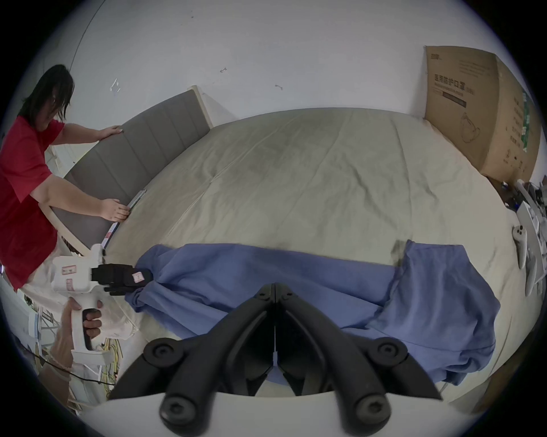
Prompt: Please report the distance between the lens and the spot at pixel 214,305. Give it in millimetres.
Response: Its depth is about 202mm.

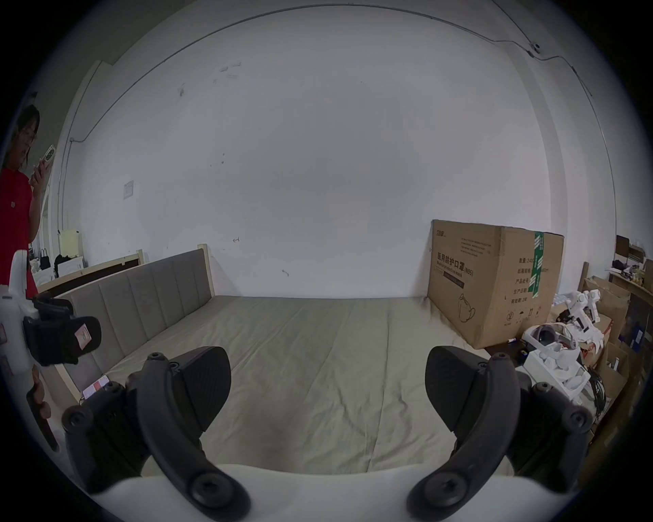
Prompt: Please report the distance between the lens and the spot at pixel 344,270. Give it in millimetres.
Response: Its depth is about 1169mm.

